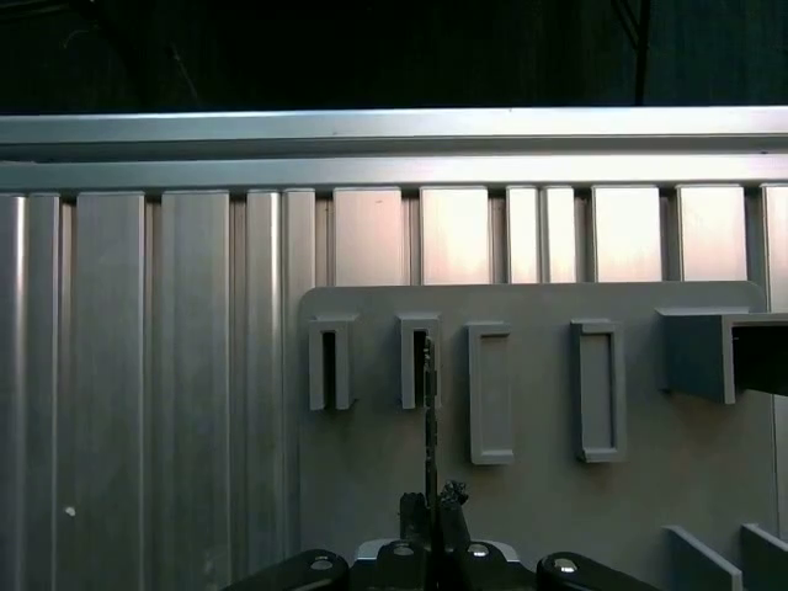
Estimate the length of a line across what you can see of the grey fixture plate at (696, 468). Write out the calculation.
Actual size ≈ 21.1 cm
Edge pixels: (299, 440), (773, 432)
Size in the image = sqrt((773 - 299)^2 + (440 - 432)^2) = 474 px
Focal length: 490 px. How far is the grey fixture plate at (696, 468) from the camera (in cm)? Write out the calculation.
Depth = focal length * actual size / size in the image = 490 * 21.1 / 474 = 21.8 cm
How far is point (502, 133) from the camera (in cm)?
22.2
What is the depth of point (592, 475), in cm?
21.3
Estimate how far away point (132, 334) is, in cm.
21.9
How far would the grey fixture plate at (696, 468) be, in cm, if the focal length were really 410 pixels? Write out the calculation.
Depth = focal length * actual size / size in the image = 410 * 21.1 / 474 = 18.3 cm
